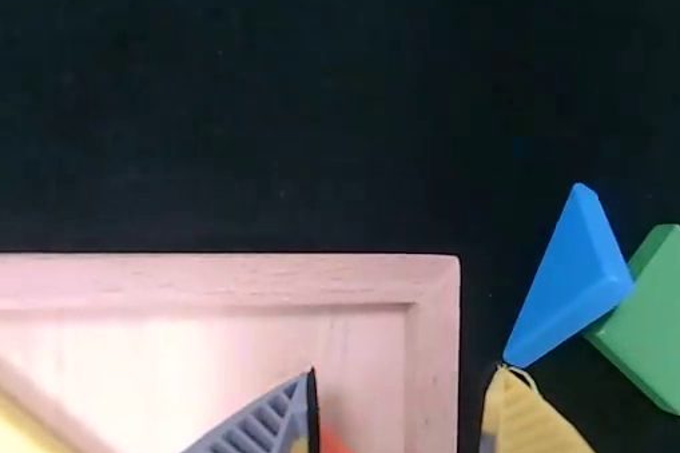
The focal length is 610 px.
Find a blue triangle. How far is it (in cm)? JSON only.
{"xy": [569, 275], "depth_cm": 14.2}
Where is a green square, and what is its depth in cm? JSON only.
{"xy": [672, 316], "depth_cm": 15.2}
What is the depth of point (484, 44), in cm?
13.9
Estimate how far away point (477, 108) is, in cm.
14.0
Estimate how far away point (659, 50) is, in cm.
15.4
